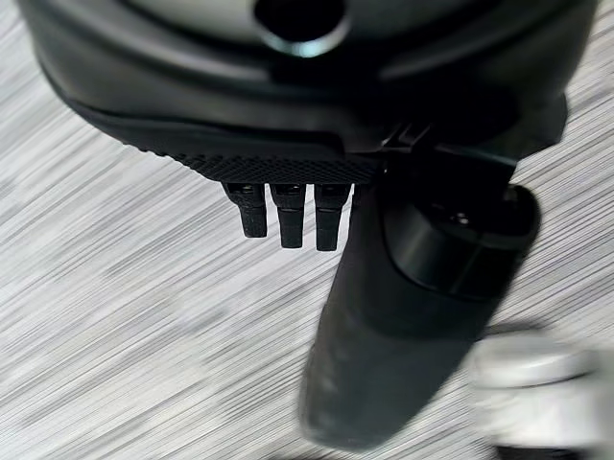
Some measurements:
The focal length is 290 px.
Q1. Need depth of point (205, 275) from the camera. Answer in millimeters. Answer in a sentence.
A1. I'd estimate 524mm.

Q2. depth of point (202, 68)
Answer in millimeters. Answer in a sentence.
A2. I'd estimate 43mm.

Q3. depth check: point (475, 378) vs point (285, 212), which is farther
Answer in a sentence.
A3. Point (475, 378) is more distant.

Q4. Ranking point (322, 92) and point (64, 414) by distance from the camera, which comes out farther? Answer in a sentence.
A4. It would be point (64, 414).

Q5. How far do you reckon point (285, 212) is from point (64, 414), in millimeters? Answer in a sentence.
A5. I'd say 725mm.

